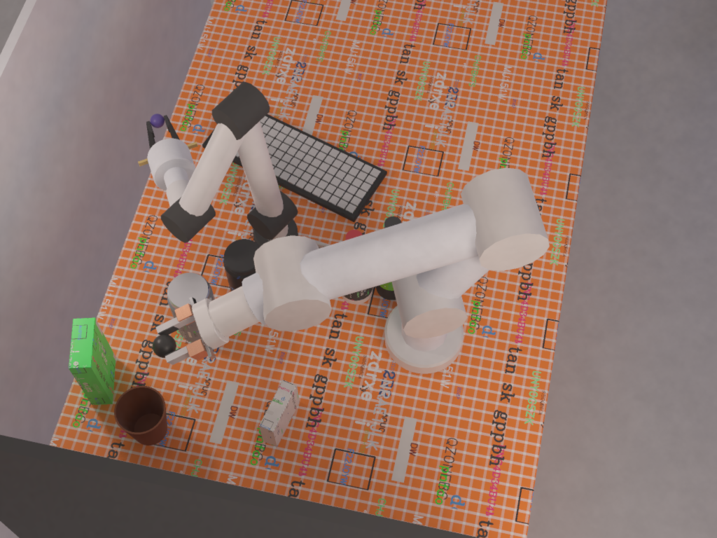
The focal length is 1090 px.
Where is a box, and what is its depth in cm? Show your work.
Pixel: (279, 413)
Opposite edges: (265, 441), (293, 385)
Apparent size = √((293 - 265)² + (441 - 385)²) = 63 px
True size ≈ 11.0 cm
Distance = focal length · true size / apparent size = 1090 · 11.0 / 63 = 190.3 cm
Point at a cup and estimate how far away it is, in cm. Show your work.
Pixel: (142, 415)
Opposite edges: (140, 386), (140, 443)
Apparent size = 443 - 386 = 57 px
True size ≈ 9.7 cm
Distance = focal length · true size / apparent size = 1090 · 9.7 / 57 = 185.5 cm
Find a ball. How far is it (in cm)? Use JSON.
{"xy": [164, 345], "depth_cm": 180.8}
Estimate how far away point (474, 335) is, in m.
2.014
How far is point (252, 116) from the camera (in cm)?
177.0
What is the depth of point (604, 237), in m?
3.048
